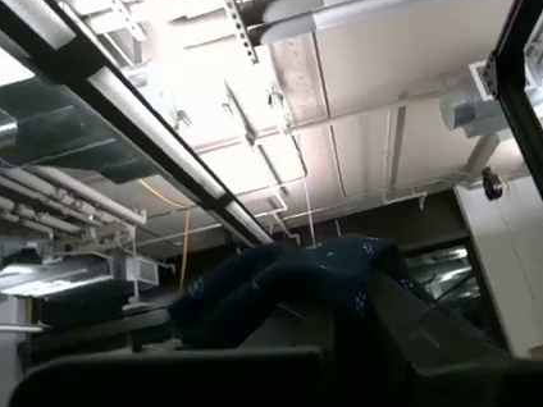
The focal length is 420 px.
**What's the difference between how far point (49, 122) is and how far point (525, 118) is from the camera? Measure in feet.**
4.4 ft

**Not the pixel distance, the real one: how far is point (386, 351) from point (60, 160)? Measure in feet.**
7.8 ft

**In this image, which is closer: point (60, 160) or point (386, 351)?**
point (386, 351)

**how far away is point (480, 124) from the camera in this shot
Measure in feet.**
9.2 ft

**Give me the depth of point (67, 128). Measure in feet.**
6.5 ft

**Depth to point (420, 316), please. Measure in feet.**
0.2 ft

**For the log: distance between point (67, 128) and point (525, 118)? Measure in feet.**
6.3 ft

